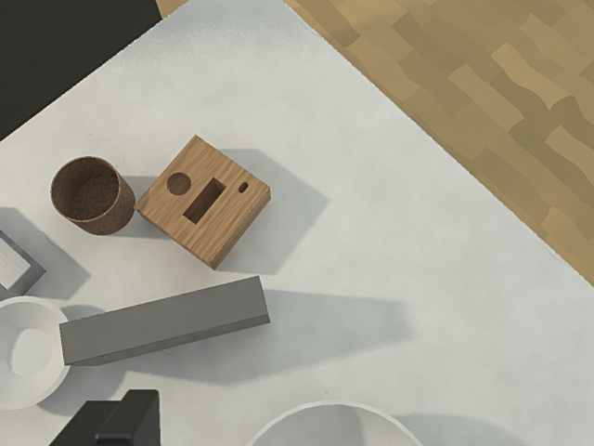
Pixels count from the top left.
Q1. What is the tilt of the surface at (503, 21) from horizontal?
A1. 0 degrees.

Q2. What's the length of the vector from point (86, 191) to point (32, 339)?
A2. 13.3 cm.

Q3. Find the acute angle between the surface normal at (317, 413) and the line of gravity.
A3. 64 degrees.

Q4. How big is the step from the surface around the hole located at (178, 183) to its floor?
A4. 1.3 cm.

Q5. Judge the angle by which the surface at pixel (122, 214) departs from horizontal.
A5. 90 degrees.

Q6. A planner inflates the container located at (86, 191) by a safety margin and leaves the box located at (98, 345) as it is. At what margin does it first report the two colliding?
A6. 7.9 cm.

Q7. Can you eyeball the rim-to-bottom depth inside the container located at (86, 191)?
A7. 4.3 cm.

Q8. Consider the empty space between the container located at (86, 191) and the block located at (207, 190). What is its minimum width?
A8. 0.9 cm.

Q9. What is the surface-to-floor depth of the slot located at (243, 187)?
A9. 1.0 cm.

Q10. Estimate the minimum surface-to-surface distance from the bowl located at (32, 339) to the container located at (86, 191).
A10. 6.5 cm.

